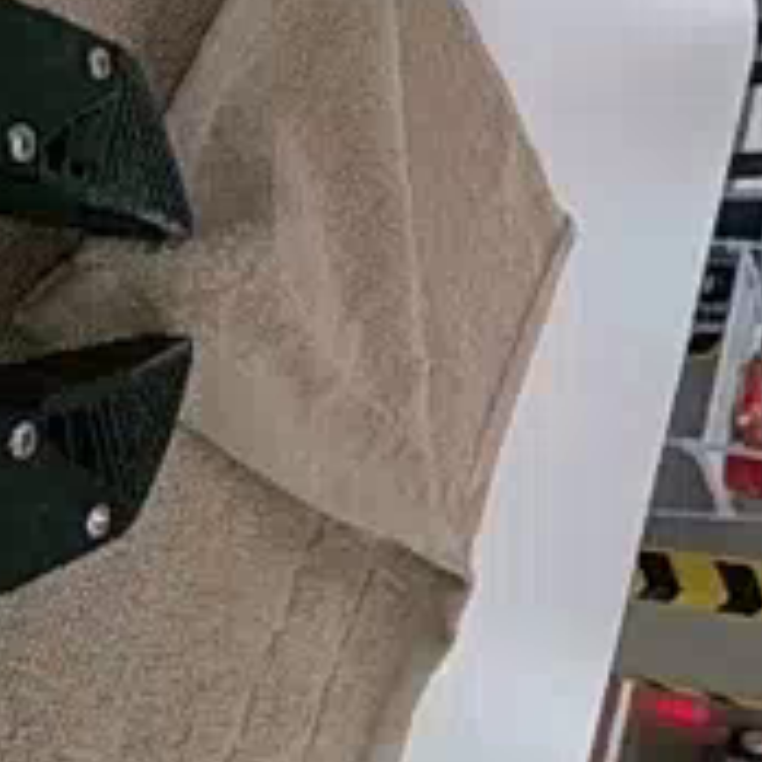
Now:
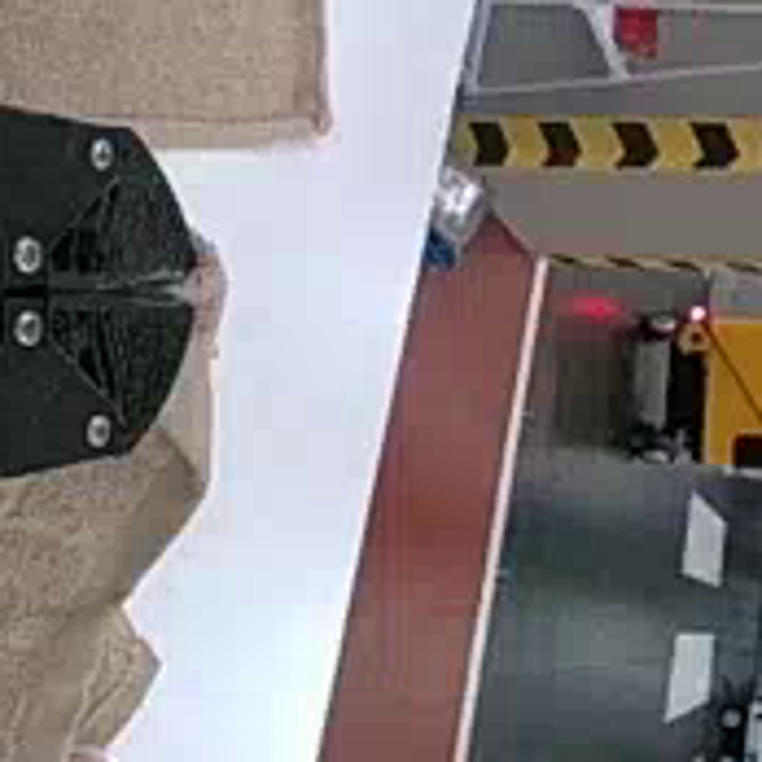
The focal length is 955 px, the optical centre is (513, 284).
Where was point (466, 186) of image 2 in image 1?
hidden
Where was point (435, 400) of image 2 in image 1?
out of view
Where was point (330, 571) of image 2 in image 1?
out of view
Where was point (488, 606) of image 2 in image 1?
out of view
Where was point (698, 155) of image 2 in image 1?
out of view
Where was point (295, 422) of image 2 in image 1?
out of view
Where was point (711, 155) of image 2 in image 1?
out of view
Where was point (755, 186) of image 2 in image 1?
out of view
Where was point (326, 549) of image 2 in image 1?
out of view
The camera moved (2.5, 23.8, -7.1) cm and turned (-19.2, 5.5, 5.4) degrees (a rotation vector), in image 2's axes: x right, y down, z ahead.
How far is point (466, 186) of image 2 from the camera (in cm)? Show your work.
Match in image 1: hidden, so can't triangulate
Estimated depth ≈ 225.7 cm
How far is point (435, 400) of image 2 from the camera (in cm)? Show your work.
Match in image 1: out of view, so can't triangulate
Estimated depth ≈ 257.2 cm
